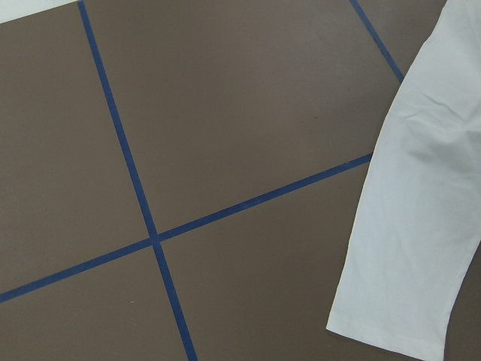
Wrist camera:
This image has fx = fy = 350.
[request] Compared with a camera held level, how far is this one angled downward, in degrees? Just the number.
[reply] 72
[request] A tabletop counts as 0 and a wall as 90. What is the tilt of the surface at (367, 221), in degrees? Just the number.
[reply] 1
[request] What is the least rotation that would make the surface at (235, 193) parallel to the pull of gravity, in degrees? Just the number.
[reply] 90
